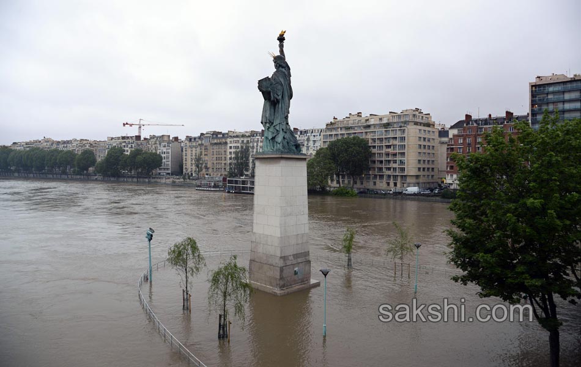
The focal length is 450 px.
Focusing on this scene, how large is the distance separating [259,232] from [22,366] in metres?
13.7

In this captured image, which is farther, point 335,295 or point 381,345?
point 335,295

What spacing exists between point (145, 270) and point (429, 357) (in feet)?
71.9

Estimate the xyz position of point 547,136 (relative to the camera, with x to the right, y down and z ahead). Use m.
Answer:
(9.91, -1.83, 17.23)

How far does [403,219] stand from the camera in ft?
215

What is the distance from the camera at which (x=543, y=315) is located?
898 inches

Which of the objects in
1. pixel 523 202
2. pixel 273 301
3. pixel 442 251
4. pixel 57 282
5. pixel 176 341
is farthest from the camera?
pixel 442 251

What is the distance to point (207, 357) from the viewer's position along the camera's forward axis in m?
18.5

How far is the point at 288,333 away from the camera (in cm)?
2128

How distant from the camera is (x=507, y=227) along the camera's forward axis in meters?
16.4

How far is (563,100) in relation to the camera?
255ft

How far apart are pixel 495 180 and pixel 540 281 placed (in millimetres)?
4360

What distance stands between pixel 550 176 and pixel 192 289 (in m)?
20.5

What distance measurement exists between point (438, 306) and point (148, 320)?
15653mm

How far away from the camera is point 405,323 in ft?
74.1

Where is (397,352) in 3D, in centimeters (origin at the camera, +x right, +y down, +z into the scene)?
(461, 724, 1920)

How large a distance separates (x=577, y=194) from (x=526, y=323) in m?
9.87

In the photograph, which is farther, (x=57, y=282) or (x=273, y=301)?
(x=57, y=282)

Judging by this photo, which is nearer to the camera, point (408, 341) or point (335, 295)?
point (408, 341)

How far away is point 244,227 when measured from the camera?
5700cm

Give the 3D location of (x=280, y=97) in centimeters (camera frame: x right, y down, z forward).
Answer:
(-62, -528, 2747)

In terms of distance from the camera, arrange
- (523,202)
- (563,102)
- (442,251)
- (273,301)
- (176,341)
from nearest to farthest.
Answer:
1. (523,202)
2. (176,341)
3. (273,301)
4. (442,251)
5. (563,102)

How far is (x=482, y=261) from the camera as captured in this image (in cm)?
1684
